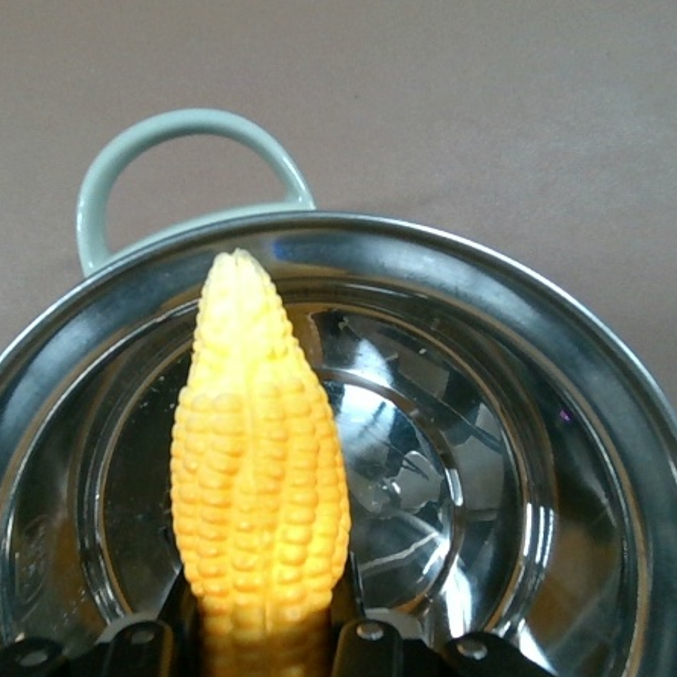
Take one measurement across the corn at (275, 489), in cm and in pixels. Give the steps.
True span ≈ 3.8 cm
Edges: (172, 489), (346, 489)
Span in the image = 346 − 172 = 174 px
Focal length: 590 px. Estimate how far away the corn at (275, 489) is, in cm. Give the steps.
Distance from the camera = focal length × true span ÷ span in the image = 590 × 3.8 ÷ 174 = 12.9 cm
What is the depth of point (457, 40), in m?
0.279
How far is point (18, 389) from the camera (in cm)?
16.2
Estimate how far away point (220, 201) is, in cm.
28.7
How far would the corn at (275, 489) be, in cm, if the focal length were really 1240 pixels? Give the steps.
Distance from the camera = focal length × true span ÷ span in the image = 1240 × 3.8 ÷ 174 = 27.1 cm
